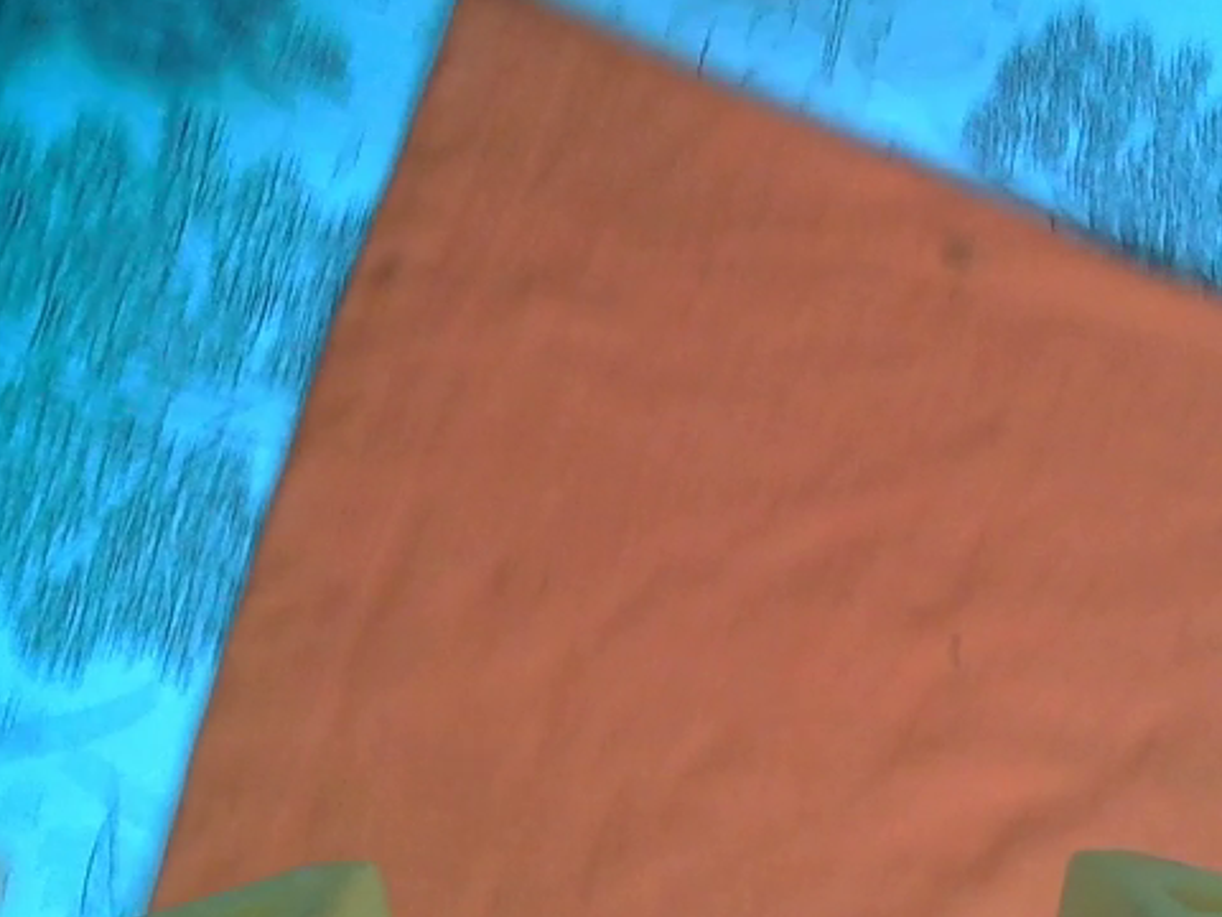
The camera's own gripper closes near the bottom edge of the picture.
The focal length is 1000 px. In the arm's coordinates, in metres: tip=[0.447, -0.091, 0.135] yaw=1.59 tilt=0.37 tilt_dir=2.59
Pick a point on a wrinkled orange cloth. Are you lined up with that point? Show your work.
Wrinkled orange cloth: at (785, 548)
Where the gripper would land: (605, 627)
Offset right in the picture ≈ 0.038 m
Offset up in the picture ≈ 0.015 m
Picture right, in the arm's axes = (cos(yaw), sin(yaw)) = (cos(1.59), sin(1.59)) = (-0.019, 1.000)
Picture up, in the arm's axes = (-sin(yaw), cos(yaw)) = (-1.000, -0.019)
Move = offset right · picture right + offset up · picture up = 0.038 · (-0.019, 1.000) + 0.015 · (-1.000, -0.019) = (-0.016, 0.038) m
Target = tip + move = (0.447, -0.091) + (-0.016, 0.038) = (0.431, -0.053) m
Length of the move = √((-0.016)² + 0.038²) = 0.041 m
Lined up (within 0.02 m)? 0.041 ≥ 0.02, so no
